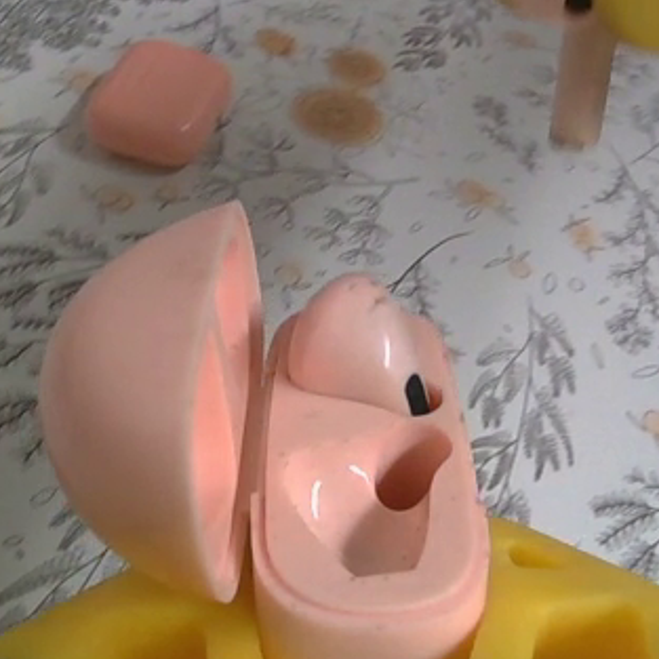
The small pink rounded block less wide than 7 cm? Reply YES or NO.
YES
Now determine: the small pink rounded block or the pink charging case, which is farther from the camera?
the small pink rounded block
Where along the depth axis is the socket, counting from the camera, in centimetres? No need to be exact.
8 cm
